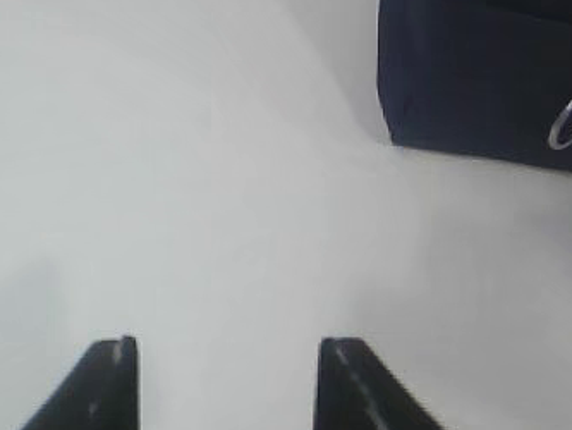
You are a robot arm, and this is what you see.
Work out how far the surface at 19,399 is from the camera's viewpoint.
34.8 centimetres
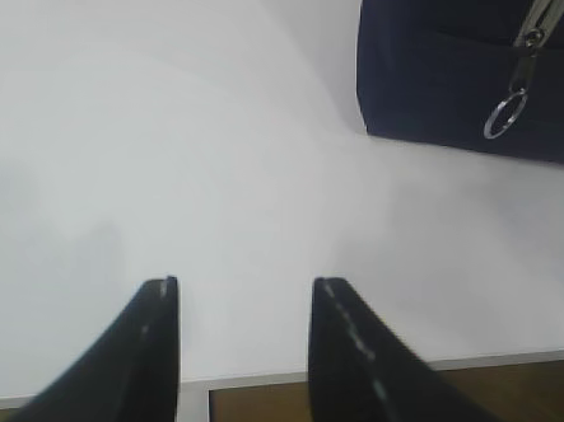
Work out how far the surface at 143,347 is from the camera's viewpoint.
9.0 centimetres
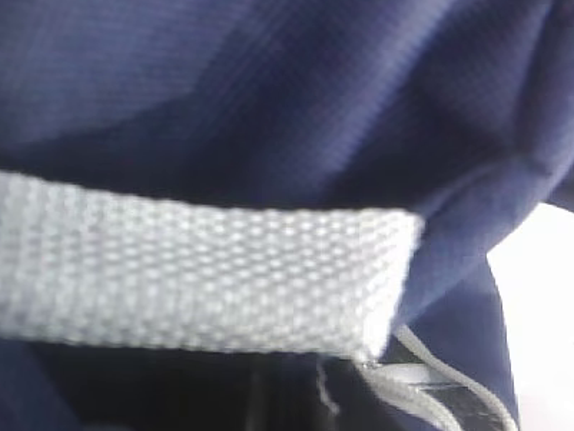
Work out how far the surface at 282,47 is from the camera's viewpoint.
10.7 centimetres
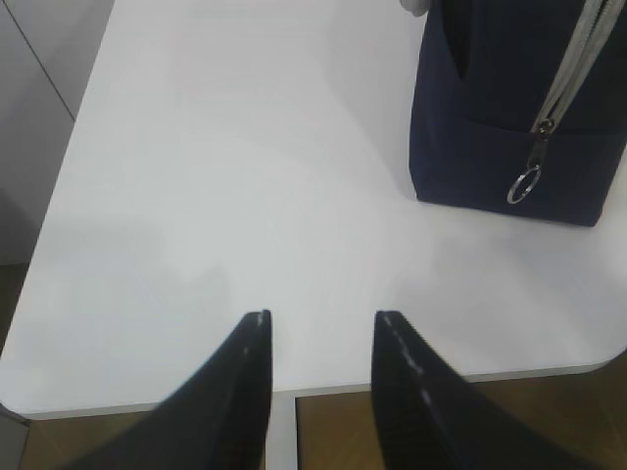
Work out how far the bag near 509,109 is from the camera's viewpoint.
32.1 centimetres
